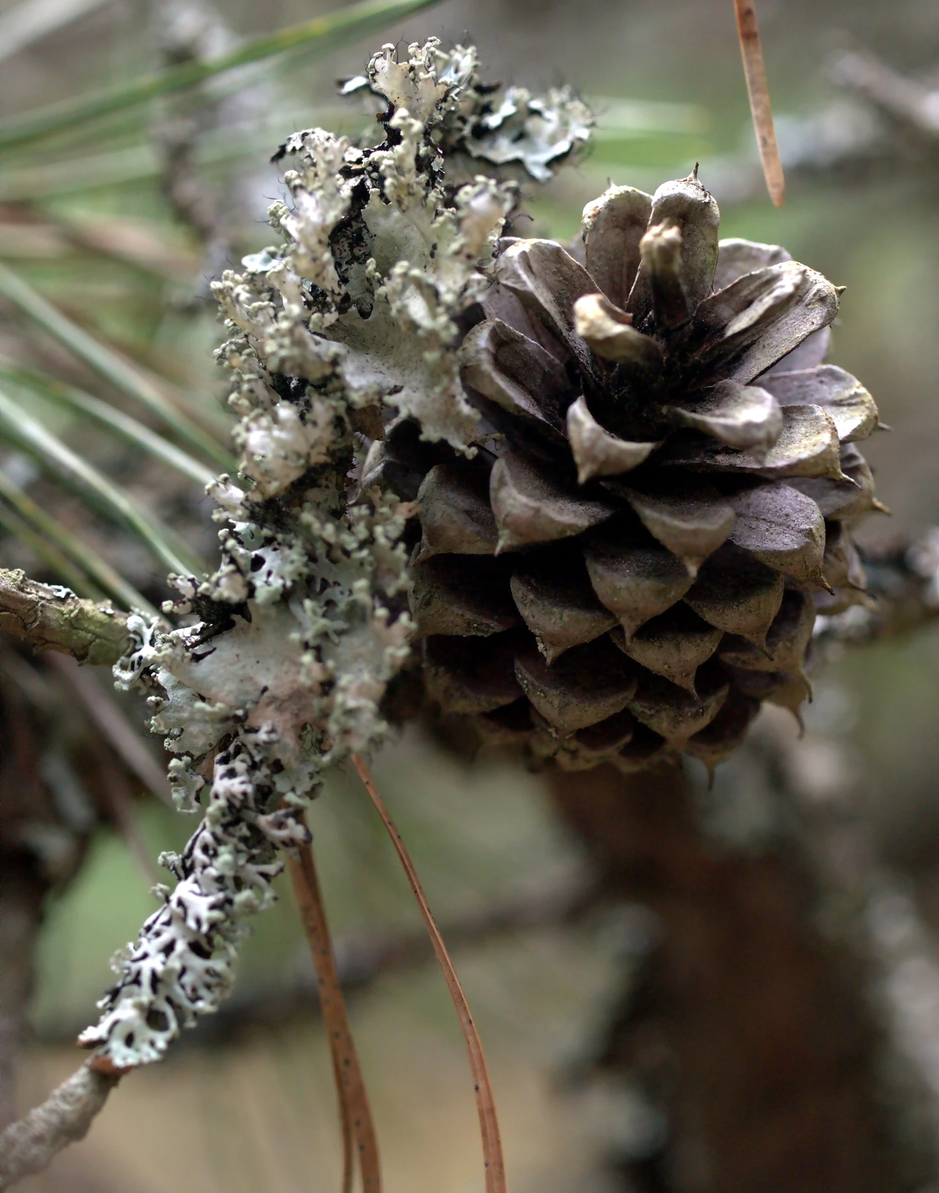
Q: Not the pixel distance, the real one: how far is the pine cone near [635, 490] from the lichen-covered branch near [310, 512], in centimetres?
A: 3.1 centimetres.
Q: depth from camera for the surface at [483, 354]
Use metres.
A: 0.126 metres.
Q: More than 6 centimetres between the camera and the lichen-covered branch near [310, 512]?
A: Yep.
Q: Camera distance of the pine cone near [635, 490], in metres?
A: 0.128 metres.
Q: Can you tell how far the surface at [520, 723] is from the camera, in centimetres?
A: 14.1 centimetres.
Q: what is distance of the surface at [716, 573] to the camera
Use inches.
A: 5.2 inches.
